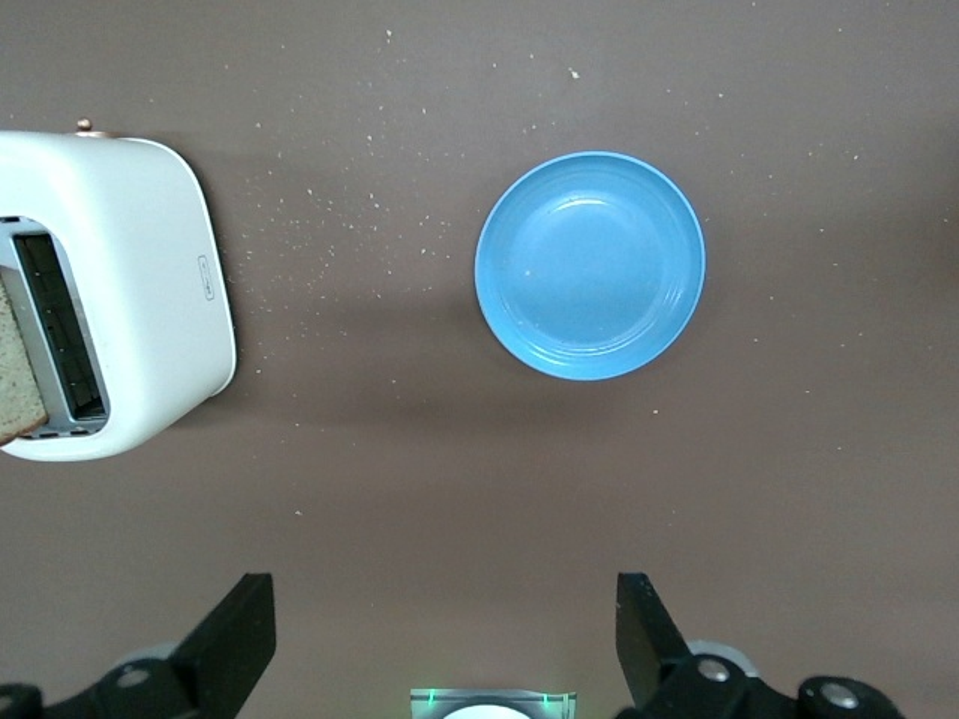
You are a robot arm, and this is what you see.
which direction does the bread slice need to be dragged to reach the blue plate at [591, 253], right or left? Right.
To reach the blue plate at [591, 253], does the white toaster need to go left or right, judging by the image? Right.
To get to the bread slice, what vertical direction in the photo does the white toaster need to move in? Down.
